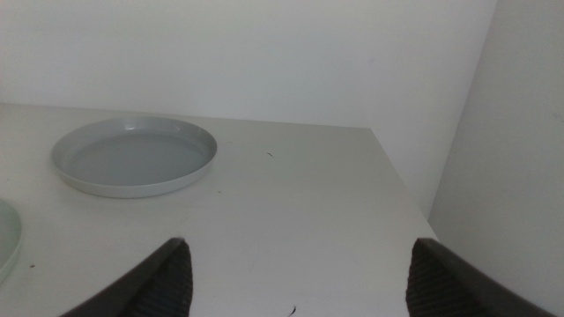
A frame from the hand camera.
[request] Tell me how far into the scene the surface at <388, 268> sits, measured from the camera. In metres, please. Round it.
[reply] Roughly 0.37 m.
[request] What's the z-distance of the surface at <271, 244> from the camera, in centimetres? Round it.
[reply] About 38 cm from the camera.
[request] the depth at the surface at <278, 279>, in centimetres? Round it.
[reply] 34 cm, roughly.
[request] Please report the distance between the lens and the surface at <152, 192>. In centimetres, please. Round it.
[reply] Roughly 42 cm from the viewpoint.
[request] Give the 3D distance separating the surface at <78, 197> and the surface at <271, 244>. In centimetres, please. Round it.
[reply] Best guess: 21 cm.
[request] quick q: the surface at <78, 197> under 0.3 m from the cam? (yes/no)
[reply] No
